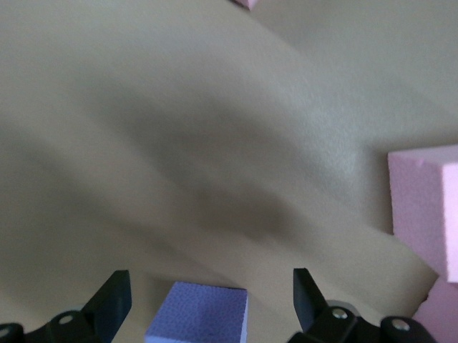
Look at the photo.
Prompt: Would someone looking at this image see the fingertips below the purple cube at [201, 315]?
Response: no

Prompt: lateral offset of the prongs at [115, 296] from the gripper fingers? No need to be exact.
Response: 4 cm left

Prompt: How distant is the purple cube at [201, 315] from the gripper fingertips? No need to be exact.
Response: around 4 cm

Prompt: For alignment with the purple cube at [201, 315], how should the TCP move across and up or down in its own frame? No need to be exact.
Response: 1 cm left, 4 cm down

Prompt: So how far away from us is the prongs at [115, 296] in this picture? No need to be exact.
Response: around 13 cm

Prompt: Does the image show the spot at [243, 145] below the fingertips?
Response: no

